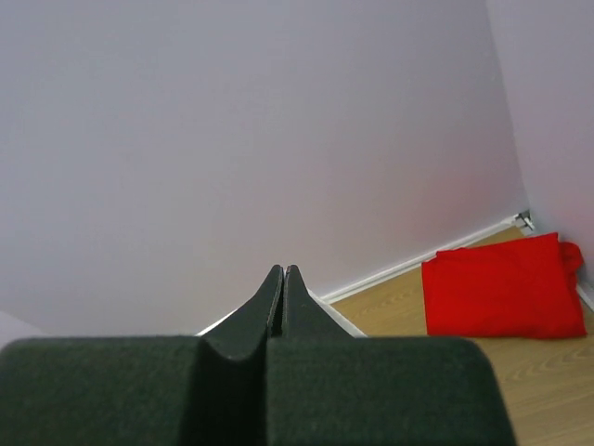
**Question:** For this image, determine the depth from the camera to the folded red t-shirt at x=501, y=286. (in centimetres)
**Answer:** approximately 67.7 cm

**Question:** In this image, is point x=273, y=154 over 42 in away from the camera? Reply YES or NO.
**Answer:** NO

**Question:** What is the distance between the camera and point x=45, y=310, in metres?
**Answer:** approximately 0.885 m

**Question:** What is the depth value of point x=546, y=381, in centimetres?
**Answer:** approximately 57.2 cm

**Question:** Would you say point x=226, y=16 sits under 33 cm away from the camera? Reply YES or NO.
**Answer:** NO

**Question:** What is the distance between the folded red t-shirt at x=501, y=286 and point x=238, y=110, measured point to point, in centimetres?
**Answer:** approximately 57.5 cm

